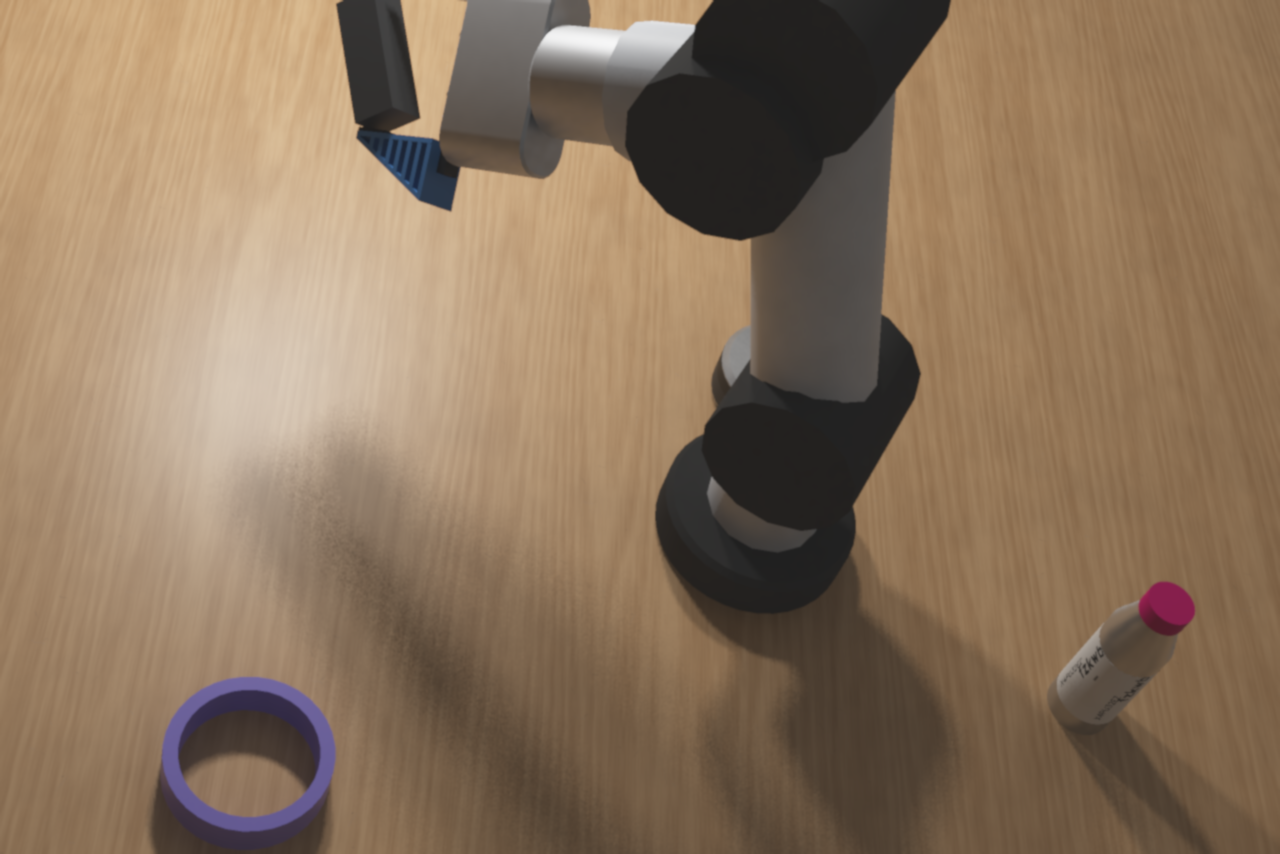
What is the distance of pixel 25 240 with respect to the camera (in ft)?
3.870

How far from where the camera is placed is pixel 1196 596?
1.248m

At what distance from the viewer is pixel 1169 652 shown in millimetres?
1086

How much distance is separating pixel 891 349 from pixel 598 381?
0.784ft

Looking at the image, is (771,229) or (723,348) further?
(723,348)

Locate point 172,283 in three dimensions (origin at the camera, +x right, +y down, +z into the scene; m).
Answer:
(-0.308, -0.094, 1.189)

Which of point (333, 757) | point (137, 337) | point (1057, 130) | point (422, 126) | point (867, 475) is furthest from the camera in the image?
point (1057, 130)

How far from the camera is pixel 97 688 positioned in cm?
100.6

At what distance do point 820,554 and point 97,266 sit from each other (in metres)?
0.506

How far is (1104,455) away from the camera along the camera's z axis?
1.307 m

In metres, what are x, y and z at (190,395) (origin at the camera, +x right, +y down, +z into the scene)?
(-0.284, -0.020, 1.139)

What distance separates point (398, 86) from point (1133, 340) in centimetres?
63.5

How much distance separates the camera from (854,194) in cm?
92.9

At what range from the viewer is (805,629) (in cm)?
115.0

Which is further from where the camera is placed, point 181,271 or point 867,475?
point 181,271

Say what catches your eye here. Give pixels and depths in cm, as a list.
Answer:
- block [378, 63]: 104.4 cm

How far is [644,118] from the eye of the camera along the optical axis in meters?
0.903

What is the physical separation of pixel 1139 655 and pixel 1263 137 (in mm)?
685
